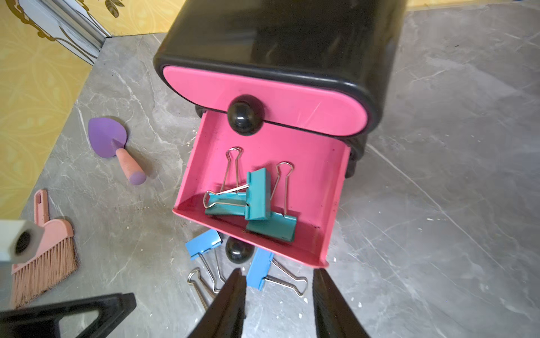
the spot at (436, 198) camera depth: 24 centimeters
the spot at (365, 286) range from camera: 23 centimeters
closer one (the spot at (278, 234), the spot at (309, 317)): the spot at (278, 234)
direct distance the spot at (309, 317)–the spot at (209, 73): 27 centimeters
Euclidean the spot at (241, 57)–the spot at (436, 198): 28 centimeters
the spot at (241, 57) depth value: 13 centimeters
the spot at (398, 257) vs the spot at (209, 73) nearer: the spot at (209, 73)
